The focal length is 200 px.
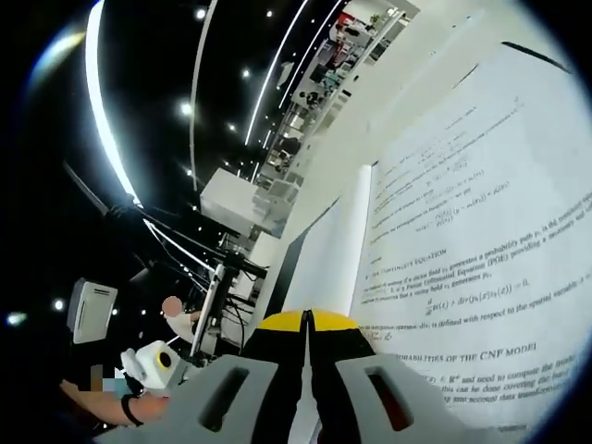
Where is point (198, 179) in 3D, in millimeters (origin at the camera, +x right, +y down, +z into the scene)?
(-2463, -1090, 4033)

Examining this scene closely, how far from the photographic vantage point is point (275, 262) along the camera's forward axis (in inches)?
20.62

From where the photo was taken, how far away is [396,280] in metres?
0.089

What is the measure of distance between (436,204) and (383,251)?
0.141 feet

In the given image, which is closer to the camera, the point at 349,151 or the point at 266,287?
the point at 349,151

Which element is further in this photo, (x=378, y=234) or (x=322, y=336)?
(x=378, y=234)

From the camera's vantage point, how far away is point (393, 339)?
71 millimetres

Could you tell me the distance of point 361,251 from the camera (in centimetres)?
13.6

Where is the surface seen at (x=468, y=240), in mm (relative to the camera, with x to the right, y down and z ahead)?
(67, 6, 58)

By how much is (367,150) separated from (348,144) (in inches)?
5.22

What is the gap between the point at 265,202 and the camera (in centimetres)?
380.9

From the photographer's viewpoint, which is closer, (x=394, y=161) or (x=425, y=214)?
(x=425, y=214)

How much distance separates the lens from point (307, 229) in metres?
0.349

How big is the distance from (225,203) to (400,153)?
4.570 metres

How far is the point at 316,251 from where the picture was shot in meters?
0.243

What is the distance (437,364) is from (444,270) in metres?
0.039

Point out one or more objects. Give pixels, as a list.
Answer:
- printed page [481,213]

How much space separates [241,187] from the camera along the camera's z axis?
457.1cm
